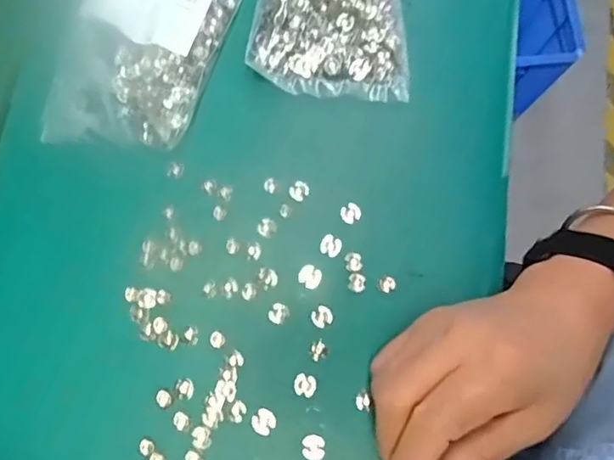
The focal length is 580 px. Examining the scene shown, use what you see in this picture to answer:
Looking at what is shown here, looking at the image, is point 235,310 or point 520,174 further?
point 520,174

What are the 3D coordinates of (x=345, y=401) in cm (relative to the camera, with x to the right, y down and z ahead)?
(2.0, 9.2, 31.2)

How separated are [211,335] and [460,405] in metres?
0.138

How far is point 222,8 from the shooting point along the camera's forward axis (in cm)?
35.7

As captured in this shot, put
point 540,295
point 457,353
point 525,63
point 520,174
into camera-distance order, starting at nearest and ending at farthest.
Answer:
point 457,353, point 540,295, point 525,63, point 520,174

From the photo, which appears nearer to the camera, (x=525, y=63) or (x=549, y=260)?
(x=549, y=260)

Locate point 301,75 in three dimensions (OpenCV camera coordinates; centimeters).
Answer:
(-0.3, -9.4, 35.2)

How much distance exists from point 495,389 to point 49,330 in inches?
9.86

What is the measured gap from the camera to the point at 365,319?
32.1 cm

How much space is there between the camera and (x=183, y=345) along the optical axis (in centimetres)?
31.8

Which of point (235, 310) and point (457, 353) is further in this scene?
point (235, 310)

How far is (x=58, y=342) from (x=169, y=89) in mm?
165

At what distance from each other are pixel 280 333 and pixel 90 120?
0.525ft

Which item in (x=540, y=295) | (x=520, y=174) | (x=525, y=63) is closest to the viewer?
(x=540, y=295)

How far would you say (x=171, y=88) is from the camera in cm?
34.4

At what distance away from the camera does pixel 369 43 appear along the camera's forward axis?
0.355m

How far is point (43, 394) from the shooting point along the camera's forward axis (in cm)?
32.8

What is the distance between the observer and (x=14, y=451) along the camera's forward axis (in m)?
0.308

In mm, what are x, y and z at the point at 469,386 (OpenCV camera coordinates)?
(67, 65, 243)

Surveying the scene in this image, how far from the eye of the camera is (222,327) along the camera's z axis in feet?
1.049

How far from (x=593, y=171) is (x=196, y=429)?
1.343m

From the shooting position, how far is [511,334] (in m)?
0.259
